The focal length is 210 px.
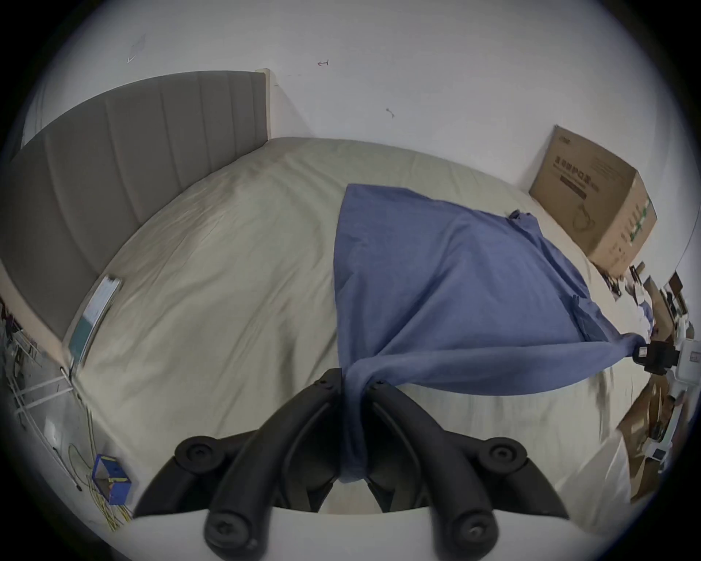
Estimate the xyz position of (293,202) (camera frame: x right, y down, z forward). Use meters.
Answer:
(-0.111, -0.153, 0.375)

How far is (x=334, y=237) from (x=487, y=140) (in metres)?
1.065

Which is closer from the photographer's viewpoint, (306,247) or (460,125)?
(306,247)

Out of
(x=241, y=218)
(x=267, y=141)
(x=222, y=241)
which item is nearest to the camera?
(x=222, y=241)

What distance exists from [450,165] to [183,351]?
3.491 feet

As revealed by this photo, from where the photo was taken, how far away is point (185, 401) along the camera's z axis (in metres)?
0.137

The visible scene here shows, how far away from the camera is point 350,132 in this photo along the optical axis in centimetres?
84.2

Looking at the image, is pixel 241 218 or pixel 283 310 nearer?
pixel 283 310

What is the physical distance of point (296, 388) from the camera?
0.548ft

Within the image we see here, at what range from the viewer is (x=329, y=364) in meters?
0.186

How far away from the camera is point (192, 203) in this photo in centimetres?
36.9

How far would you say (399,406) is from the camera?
0.070m

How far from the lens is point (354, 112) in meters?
0.766

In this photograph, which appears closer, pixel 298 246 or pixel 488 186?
pixel 298 246

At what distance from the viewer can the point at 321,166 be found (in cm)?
52.9

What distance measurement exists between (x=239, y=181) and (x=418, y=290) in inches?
19.77

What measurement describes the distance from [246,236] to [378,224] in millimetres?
208

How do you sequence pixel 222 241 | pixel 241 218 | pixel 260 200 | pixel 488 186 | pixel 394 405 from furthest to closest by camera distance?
pixel 488 186 > pixel 260 200 > pixel 241 218 > pixel 222 241 > pixel 394 405

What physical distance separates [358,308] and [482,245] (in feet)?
0.850

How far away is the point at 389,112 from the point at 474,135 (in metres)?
0.443

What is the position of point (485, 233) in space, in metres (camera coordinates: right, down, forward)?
(0.258, -0.093, 0.339)

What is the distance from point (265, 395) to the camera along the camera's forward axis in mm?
159

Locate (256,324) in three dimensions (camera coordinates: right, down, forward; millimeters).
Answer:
(-101, 46, 206)
